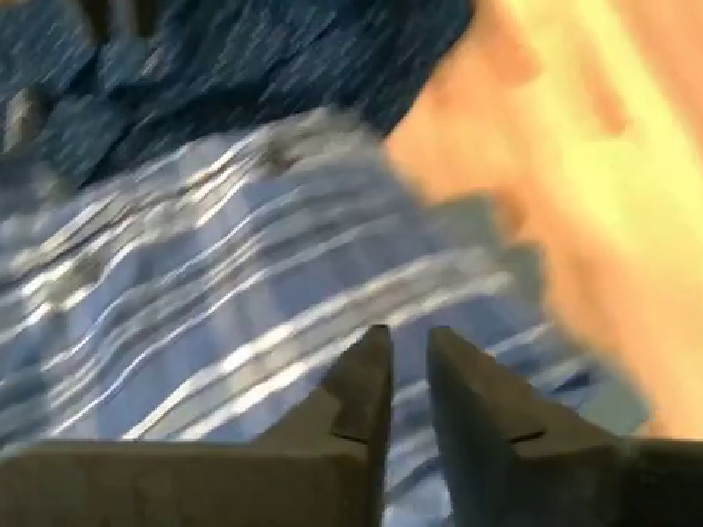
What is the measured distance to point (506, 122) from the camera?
0.35 metres

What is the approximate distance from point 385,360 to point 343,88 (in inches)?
11.43

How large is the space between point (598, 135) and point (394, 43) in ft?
0.55

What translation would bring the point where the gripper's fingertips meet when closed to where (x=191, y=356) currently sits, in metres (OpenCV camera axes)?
(-0.084, 0.020, 0.098)

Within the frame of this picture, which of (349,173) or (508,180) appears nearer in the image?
(349,173)

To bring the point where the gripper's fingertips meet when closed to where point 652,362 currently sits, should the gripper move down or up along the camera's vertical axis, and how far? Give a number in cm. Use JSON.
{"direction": "down", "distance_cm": 4.3}

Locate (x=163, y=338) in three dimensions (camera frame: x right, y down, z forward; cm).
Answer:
(-8.5, 3.4, 21.8)

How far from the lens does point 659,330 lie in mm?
300

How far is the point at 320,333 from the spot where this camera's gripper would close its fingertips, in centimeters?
8.9

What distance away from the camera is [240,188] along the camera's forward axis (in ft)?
0.81

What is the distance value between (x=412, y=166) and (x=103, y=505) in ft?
1.08

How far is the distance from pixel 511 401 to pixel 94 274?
248mm

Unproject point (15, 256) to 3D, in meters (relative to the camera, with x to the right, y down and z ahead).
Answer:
(-0.190, -0.004, 0.274)

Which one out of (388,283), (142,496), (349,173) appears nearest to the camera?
(142,496)

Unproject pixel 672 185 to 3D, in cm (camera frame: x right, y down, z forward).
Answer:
(23.3, -5.7, 33.1)

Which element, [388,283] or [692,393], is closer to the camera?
[388,283]

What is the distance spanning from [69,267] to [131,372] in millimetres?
85

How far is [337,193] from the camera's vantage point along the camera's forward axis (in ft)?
0.78

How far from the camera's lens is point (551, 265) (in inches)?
12.50

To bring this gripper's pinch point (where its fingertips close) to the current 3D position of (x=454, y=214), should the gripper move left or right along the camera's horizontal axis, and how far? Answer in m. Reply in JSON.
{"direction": "right", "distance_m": 0.053}

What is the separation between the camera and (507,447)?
0.197 feet

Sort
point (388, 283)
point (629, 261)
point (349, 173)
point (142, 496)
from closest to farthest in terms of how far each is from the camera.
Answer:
point (142, 496) → point (388, 283) → point (349, 173) → point (629, 261)

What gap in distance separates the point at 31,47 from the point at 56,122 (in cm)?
6.8

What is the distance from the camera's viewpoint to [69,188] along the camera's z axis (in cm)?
33.4

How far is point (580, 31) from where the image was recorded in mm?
378

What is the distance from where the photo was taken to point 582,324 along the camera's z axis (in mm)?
304

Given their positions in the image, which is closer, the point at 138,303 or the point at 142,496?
the point at 142,496
